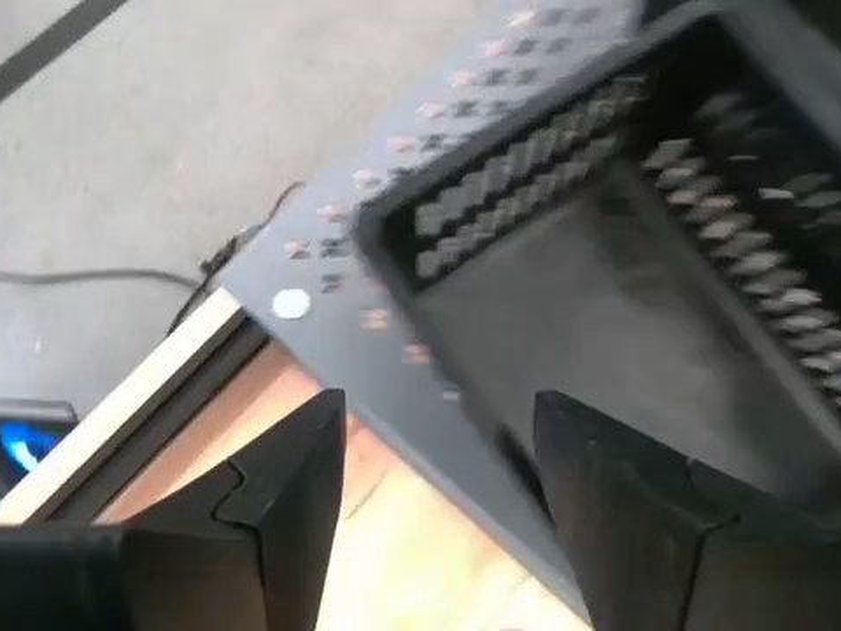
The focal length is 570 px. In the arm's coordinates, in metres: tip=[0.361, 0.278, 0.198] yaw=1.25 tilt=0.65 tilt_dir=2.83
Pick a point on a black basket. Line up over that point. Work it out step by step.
Black basket: at (680, 114)
Spot straight below the gripper: (430, 445)
Offset right in the image ≈ 0.068 m
Offset up in the image ≈ 0.084 m
Image right, in the arm's axes = (cos(yaw), sin(yaw)) = (cos(1.25), sin(1.25)) = (0.315, 0.949)
Image up, in the arm's axes = (-sin(yaw), cos(yaw)) = (-0.949, 0.315)
Move = offset right * image right + offset up * image up = 0.068 * (0.315, 0.949) + 0.084 * (-0.949, 0.315) = (-0.058, 0.091) m
Goal = tip + move = (0.361, 0.278) + (-0.058, 0.091) = (0.303, 0.369) m
Length of the move = sqrt((-0.058)^2 + 0.091^2) = 0.108 m
Lined up to begin with (within 0.02 m)? 0.108 >= 0.02, so no
